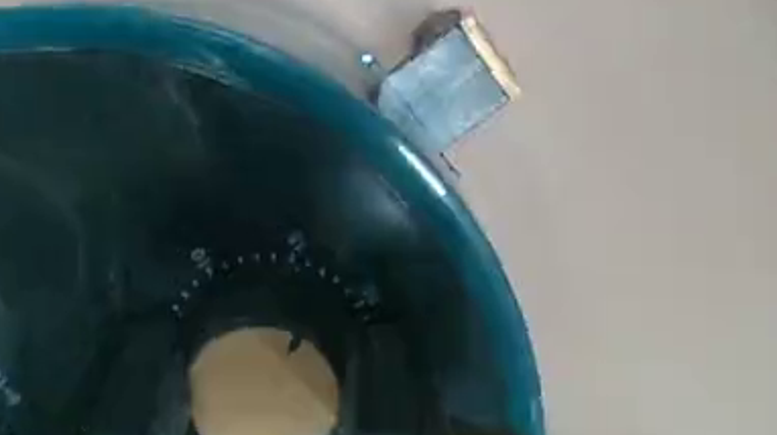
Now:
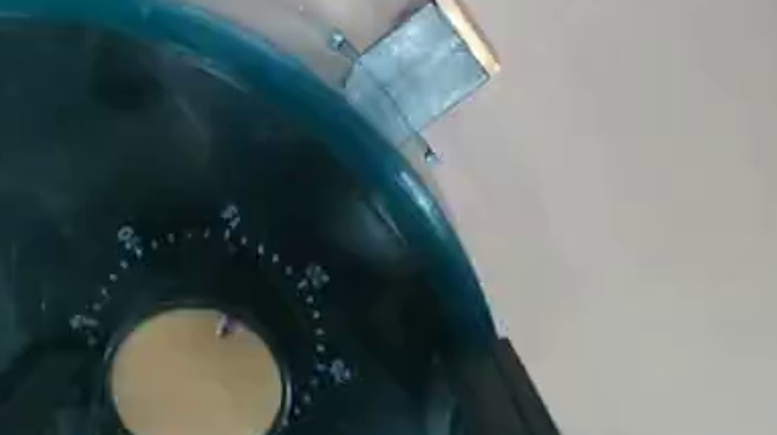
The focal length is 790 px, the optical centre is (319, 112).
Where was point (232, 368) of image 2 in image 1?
[296, 383]
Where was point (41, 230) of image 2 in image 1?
[116, 250]
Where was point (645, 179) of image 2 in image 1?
[647, 193]
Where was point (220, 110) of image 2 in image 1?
[284, 143]
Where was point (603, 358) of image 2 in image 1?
[602, 364]
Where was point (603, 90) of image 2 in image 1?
[608, 107]
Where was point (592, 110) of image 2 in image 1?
[598, 126]
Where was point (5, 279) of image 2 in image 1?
[81, 294]
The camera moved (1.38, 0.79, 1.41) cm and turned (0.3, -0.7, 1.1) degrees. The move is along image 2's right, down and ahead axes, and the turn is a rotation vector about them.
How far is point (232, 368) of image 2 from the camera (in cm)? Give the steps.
In image 1: (296, 383)
Lens distortion: small
With the camera's turn undone = (296, 383) rotated by (-0.3, 0.7, -1.1) degrees = (311, 388)
Shift in x = 311 − 232 = 79 px
Pixels from centre = 311 − 319 = -8 px
Depth = (focal length × move right − pixels from centre × move ahead) ÷ shift = (790 × 1.38 − (-8) × 1.41) ÷ 79 = (1090.2 − (-11.28)) ÷ 79 = 1101.48 ÷ 79 = 13.9 cm
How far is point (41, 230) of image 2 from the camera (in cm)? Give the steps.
In image 1: (116, 250)
Lens distortion: small
With the camera's turn undone = (116, 250) rotated by (-0.3, 0.7, -1.1) degrees = (129, 258)
Shift in x = 129 − 41 = 88 px
Pixels from centre = 129 − 319 = -190 px
Depth = (focal length × move right − pixels from centre × move ahead) ÷ shift = (790 × 1.38 − (-190) × 1.41) ÷ 88 = (1090.2 − (-267.9)) ÷ 88 = 1358.1 ÷ 88 = 15.4 cm
